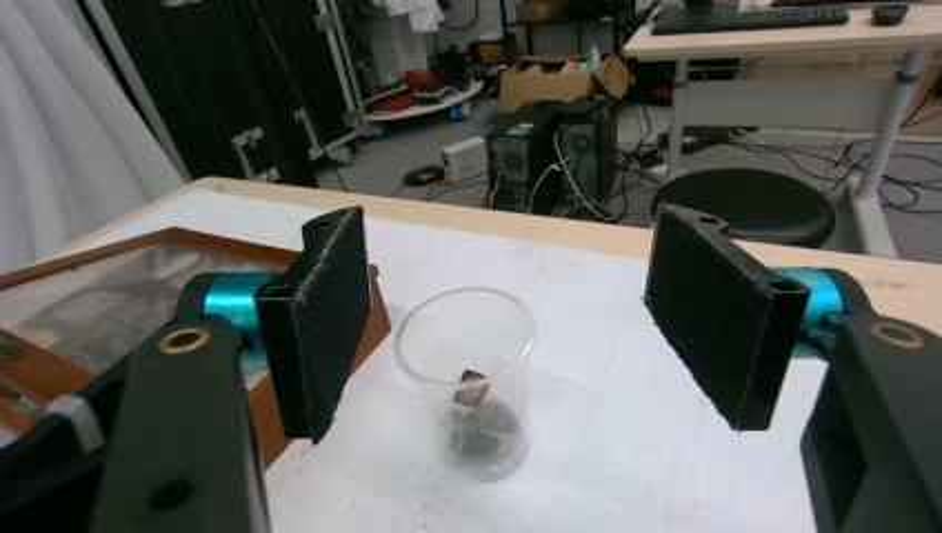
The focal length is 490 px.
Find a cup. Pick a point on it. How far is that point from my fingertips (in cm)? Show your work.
Where the fingertips would meet: pixel (509, 294), depth ≈ 11.2 cm
Cup: pixel (465, 336), depth ≈ 27.5 cm
Ahead = object depth - fingertip depth = 27.5 - 11.2 = 16.3 cm
Right of the fingertips ≈ -1.2 cm
Down from the fingertips ≈ 3.4 cm
Total distance = √(ahead² + right² + down²) = √(16.3² + (-1.2)² + 3.4²) = 16.7 cm
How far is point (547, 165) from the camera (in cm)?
176.3
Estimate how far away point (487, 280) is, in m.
0.428
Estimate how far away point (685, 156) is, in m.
2.101
